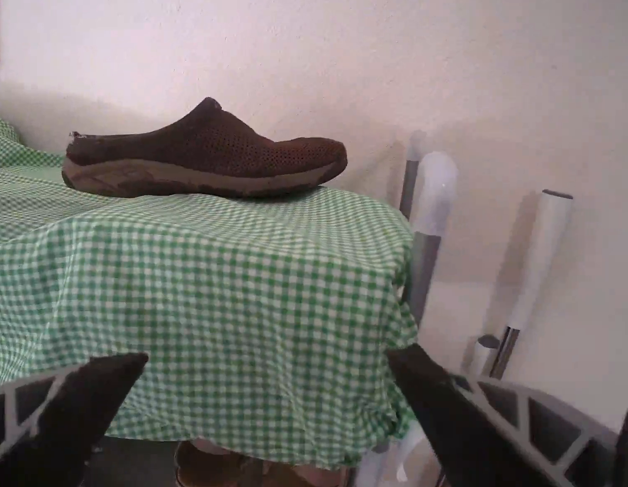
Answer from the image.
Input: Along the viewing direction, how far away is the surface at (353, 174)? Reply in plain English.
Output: From the lens, the surface at (353, 174) is about 19.6 inches away.
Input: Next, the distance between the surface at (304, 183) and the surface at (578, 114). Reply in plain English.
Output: The 3D distance between the surface at (304, 183) and the surface at (578, 114) comes to 12.5 inches.
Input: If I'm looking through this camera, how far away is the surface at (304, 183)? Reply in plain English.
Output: From where the picture was taken, the surface at (304, 183) is about 13.9 inches away.
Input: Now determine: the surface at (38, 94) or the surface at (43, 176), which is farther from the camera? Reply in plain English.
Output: Of the surface at (38, 94) and the surface at (43, 176), the one sitting further away is the surface at (38, 94).
